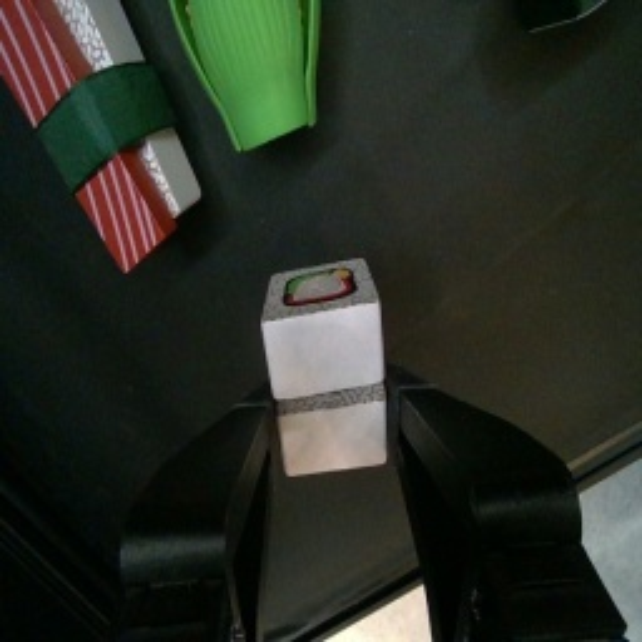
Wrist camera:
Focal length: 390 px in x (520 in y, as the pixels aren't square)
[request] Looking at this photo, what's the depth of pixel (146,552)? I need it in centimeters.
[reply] 6.9 centimeters from the camera.
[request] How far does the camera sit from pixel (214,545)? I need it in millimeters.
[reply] Looks like 70 millimeters.
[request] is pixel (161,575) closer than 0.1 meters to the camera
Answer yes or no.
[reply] yes
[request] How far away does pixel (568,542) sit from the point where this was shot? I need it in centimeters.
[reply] Approximately 7.2 centimeters.
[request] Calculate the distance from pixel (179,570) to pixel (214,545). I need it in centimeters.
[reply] 0.7 centimeters
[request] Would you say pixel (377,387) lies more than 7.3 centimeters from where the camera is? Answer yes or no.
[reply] yes
